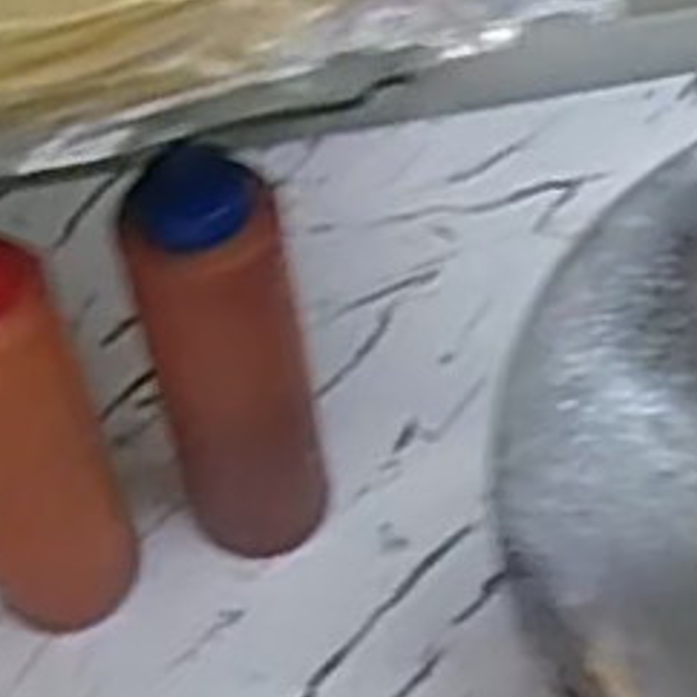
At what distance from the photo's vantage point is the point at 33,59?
1.456 ft

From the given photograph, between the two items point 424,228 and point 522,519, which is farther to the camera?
point 424,228

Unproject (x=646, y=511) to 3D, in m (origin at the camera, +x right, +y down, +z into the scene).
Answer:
(0.092, 0.050, 0.538)

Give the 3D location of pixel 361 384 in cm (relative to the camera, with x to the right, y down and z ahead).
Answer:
(0.5, 1.5, 74.0)

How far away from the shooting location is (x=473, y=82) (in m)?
0.856

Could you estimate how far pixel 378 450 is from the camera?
722 mm

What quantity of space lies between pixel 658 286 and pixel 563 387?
0.054 metres

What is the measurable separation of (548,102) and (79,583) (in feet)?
1.119

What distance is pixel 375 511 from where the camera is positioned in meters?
0.708

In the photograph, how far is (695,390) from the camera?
566 mm

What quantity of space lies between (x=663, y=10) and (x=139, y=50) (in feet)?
1.472

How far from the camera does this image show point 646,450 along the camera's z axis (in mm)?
551

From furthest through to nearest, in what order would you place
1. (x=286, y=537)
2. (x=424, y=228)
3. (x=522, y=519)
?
(x=424, y=228)
(x=286, y=537)
(x=522, y=519)

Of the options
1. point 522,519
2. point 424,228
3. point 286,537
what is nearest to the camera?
point 522,519

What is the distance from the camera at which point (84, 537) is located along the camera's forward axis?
0.662m

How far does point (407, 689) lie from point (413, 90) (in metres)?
0.325

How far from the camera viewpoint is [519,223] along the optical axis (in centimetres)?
79.5

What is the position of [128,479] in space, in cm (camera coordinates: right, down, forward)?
(-9.2, 5.4, 71.6)

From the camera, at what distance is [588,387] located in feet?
1.846

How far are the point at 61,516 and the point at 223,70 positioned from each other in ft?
0.781

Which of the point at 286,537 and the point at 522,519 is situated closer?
the point at 522,519

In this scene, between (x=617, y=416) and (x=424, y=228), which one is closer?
(x=617, y=416)

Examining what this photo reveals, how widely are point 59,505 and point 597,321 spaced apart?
0.213 m
